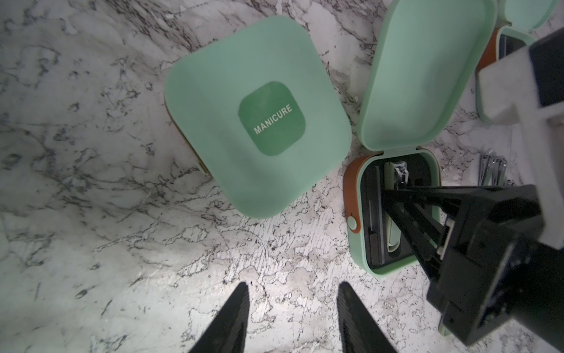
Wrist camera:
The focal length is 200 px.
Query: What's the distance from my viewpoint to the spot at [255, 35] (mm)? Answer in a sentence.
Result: The spot at [255, 35] lies at roughly 125 millimeters from the camera.
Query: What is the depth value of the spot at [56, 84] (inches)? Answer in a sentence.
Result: From the lens, the spot at [56, 84] is about 4.7 inches away.
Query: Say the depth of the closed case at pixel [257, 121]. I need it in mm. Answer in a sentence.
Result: The estimated depth of the closed case at pixel [257, 121] from the camera is 128 millimeters.
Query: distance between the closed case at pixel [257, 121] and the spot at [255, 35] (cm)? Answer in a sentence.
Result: The 3D distance between the closed case at pixel [257, 121] and the spot at [255, 35] comes to 4.9 centimeters.
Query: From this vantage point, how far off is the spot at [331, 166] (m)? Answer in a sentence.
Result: The spot at [331, 166] lies at roughly 0.146 meters from the camera.
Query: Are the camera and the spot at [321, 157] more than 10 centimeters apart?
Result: yes
